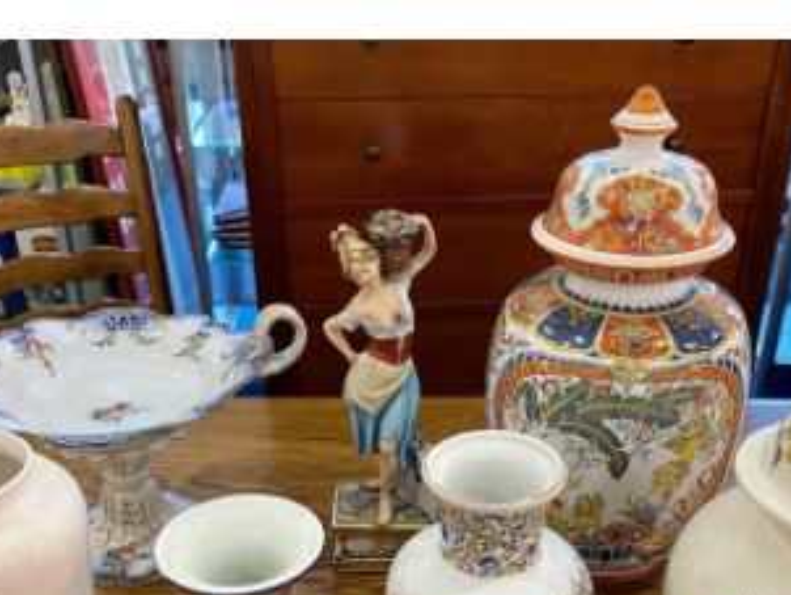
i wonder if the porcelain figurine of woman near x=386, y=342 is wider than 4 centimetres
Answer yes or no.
yes
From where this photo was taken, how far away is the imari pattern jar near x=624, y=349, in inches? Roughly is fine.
About 51 inches from the camera.
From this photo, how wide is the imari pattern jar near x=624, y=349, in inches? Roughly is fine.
8 inches or so.
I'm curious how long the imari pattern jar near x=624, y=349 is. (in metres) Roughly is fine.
0.40 metres.
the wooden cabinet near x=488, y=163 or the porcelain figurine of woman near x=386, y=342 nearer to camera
The porcelain figurine of woman, I think.
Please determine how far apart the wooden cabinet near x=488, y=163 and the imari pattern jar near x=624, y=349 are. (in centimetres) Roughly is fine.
approx 103 centimetres
